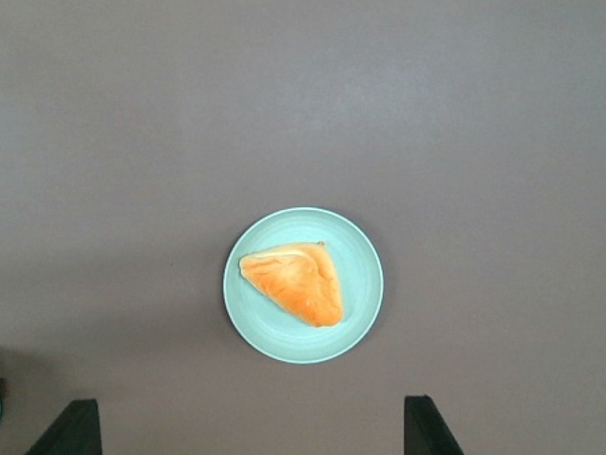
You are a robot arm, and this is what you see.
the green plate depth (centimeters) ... 66.0
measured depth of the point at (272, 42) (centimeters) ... 62.5
